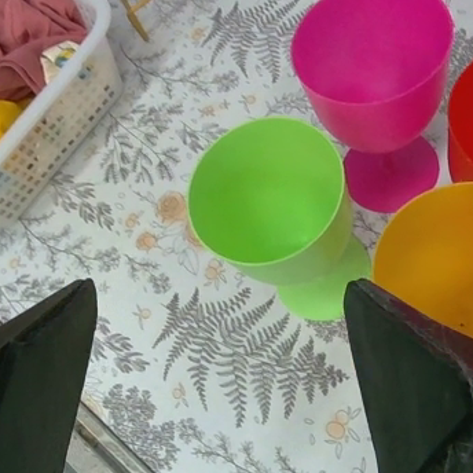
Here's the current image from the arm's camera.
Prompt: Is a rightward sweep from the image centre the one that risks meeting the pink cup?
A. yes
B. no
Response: A

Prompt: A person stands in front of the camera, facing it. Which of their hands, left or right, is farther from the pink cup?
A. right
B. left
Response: A

